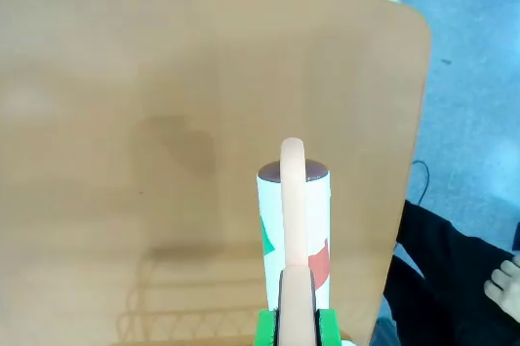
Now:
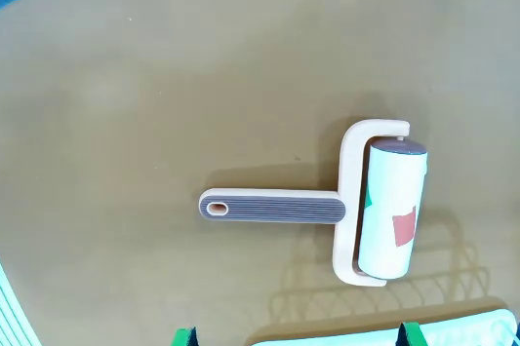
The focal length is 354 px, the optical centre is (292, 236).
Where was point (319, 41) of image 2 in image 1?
[169, 86]
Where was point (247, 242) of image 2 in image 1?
[95, 264]
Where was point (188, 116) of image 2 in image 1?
[51, 146]
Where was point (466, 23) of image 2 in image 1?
[316, 74]
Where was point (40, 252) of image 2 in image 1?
out of view
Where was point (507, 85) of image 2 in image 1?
[352, 134]
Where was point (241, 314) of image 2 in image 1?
[92, 330]
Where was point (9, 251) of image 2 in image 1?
out of view
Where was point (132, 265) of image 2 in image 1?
[0, 276]
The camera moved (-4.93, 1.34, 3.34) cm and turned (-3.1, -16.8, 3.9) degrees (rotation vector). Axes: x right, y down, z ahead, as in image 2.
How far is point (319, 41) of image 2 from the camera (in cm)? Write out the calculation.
In image 1: (169, 86)
Lens distortion: too large to triangulate
Depth ≈ 23.0 cm
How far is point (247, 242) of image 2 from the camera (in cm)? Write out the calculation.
In image 1: (95, 264)
Lens distortion: too large to triangulate
Depth ≈ 30.1 cm
